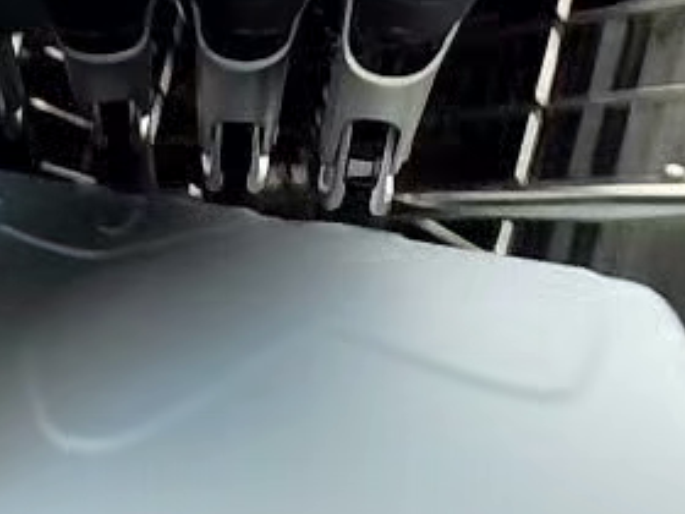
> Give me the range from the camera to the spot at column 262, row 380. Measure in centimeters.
9.4
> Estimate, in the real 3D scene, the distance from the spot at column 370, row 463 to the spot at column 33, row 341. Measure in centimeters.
4.4
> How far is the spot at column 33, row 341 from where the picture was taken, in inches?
3.6
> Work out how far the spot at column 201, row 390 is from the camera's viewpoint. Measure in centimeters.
9.2
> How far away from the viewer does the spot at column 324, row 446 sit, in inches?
3.6
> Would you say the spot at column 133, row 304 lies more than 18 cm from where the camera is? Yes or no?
no
